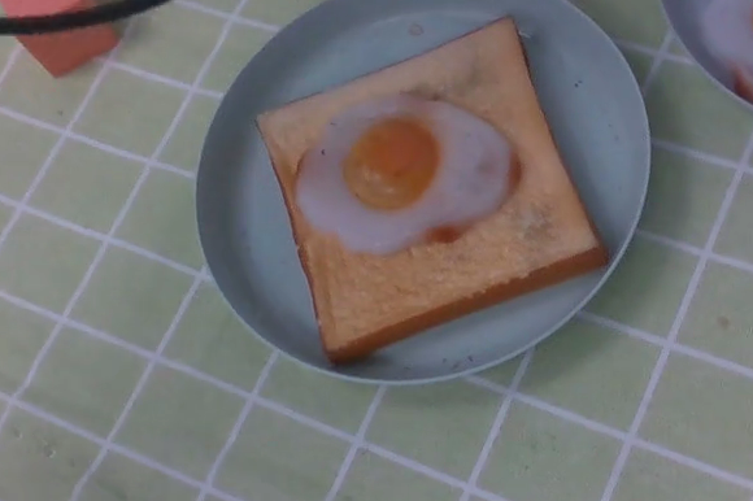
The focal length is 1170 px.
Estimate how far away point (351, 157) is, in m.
0.473
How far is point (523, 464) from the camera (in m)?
0.436
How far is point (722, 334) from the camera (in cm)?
43.9
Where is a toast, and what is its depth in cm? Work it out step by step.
Location: (382, 296)
Edge pixels: (297, 244), (553, 142)
Apparent size = √((553 − 297)² + (244 − 142)²) = 276 px
Actual size ≈ 10.9 cm
Depth = focal length × actual size / apparent size = 1170 × 10.9 / 276 = 46.2 cm
